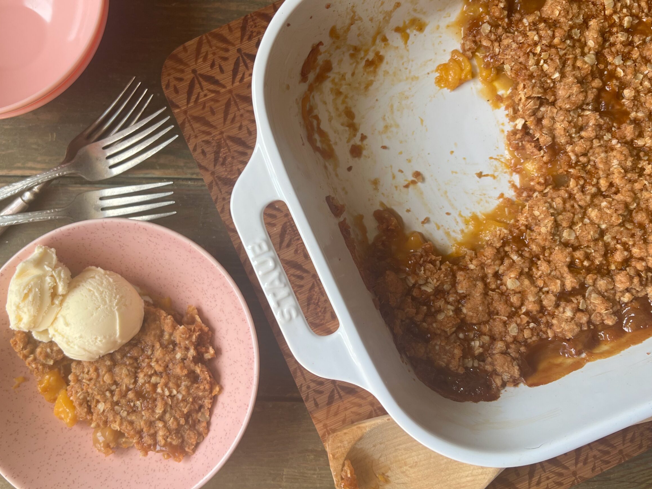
how far is it the fork tines near (134, 201) to the pink speckled bowl near (72, 449)
Use cm. A rough figure will do. Return JSON.
Answer:
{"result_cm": 16}
Find the true width of the fork tines near (134, 201). Use cm. A rough figure will do. Return JSON.
Answer:
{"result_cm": 2}
How wide does the vanilla ice cream scoop near (97, 315) measure (cm)? A rough figure will do. Return JSON.
Answer:
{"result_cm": 6}
Longest dimension, the baking dish handle near (278, 282) vs the fork tines near (134, 201): which is greater? Return JSON.
Answer:
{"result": "baking dish handle"}
Roughly how far is the baking dish handle near (278, 282) from the vanilla ice cream scoop near (97, 315) in the actual scene (cm)? A rough figure will do. Return JSON.
Answer:
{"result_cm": 12}
If I'm looking through this camera, how far away is the vanilla ice cream scoop near (97, 315) (cm)? A rough figure will do. Return JSON.
Answer:
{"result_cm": 31}
